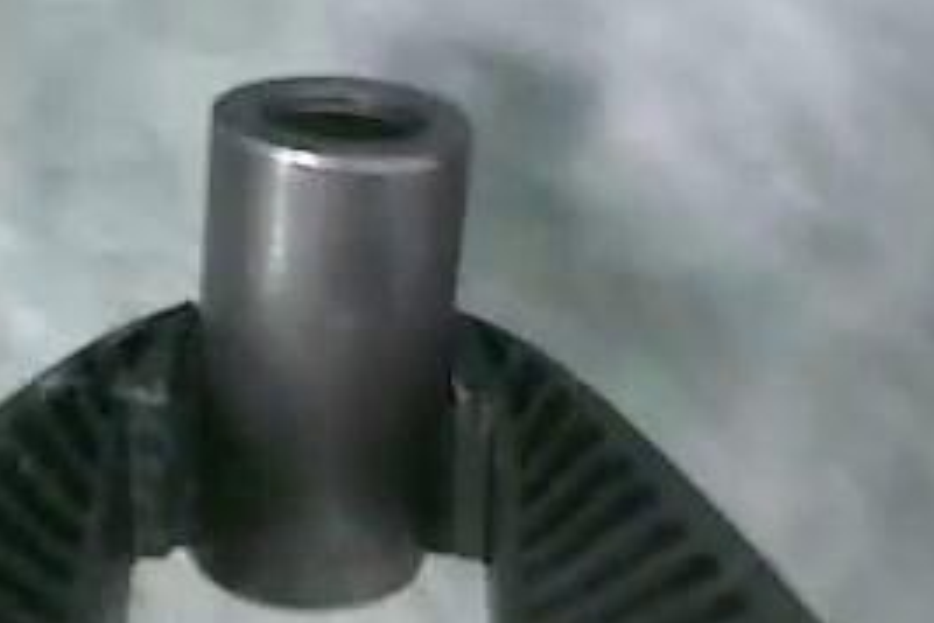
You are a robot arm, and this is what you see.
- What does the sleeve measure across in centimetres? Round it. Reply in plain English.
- The sleeve has a width of 2 centimeters.
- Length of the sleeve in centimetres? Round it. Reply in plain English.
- In the real world, the longest dimension of the sleeve is about 4 centimeters.
